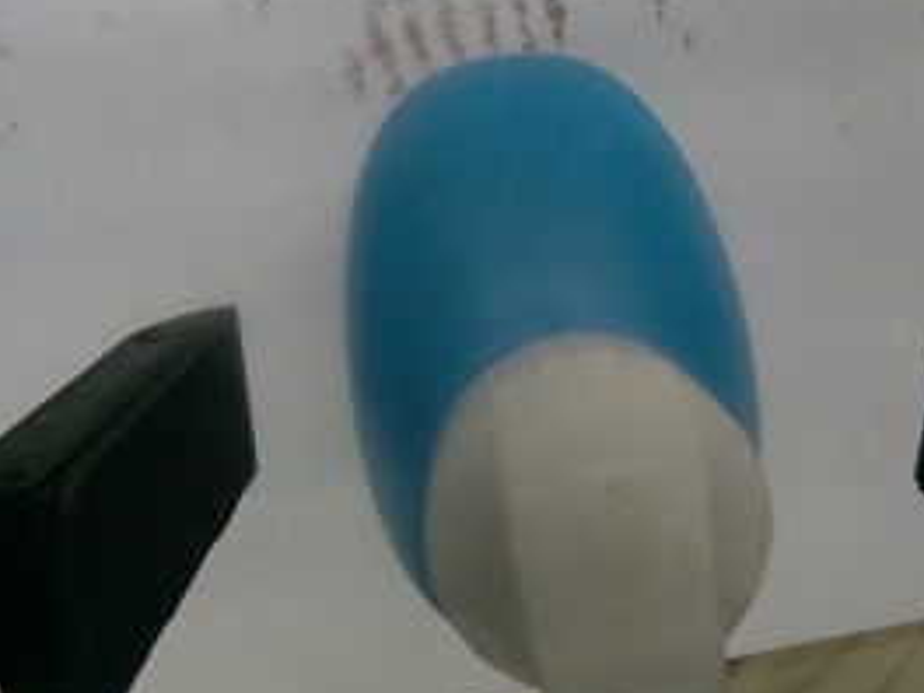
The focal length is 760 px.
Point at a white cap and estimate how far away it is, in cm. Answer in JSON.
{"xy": [596, 512], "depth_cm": 6.3}
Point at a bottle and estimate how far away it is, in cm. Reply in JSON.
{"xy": [551, 362], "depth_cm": 7.2}
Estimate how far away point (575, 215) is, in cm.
8.7
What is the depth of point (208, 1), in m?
0.235
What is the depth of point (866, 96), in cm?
25.3
